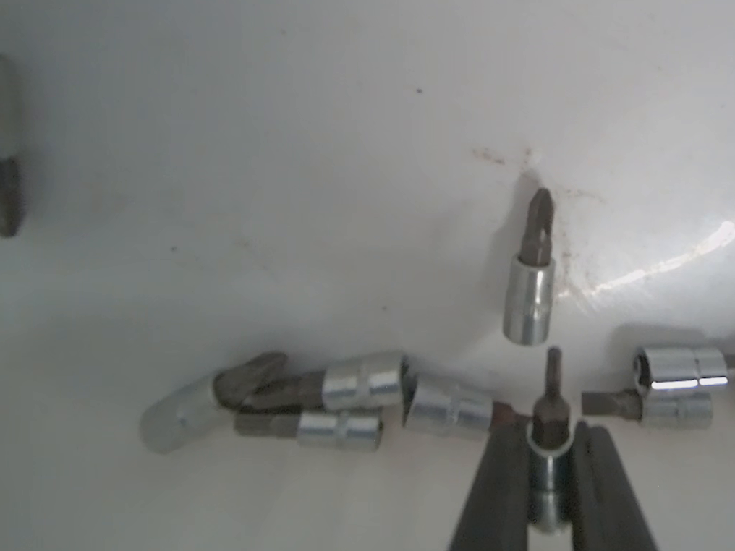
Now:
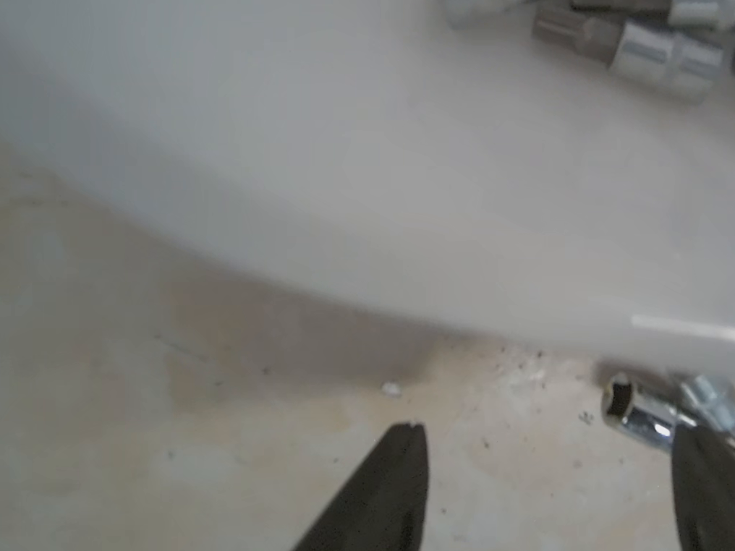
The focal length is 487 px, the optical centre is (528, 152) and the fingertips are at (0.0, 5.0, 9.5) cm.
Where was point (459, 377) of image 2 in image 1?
out of view
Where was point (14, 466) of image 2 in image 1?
out of view
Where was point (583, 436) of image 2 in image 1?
out of view
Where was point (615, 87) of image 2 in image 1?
[315, 451]
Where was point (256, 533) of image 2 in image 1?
out of view
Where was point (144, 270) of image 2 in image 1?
out of view
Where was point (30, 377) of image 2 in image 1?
out of view
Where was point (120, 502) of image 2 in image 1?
out of view
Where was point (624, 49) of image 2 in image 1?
[303, 433]
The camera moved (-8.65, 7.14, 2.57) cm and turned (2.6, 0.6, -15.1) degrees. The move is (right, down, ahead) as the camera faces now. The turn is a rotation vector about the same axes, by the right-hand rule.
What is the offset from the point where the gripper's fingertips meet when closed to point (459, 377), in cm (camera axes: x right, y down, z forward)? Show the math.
Match in image 1: out of view, so can't triangulate
Depth by eye: about 10.6 cm
Right of the camera: about -1.5 cm
Down from the camera: about 4.6 cm
From the fingertips = (right, down, depth) - fingertips = (-1.5, 4.6, 10.6) - (0.0, 5.0, 9.5) = (-1.5, -0.4, 1.1) cm
Between the fingers? maybe
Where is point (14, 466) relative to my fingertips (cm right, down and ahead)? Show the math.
Match in image 1: out of view, so can't triangulate
Depth by eye: about 10.4 cm
Right of the camera: about -11.1 cm
Down from the camera: about 6.3 cm
From the fingertips = (right, down, depth) - fingertips = (-11.1, 6.3, 10.4) - (0.0, 5.0, 9.5) = (-11.1, 1.3, 0.9) cm
Between the fingers? no
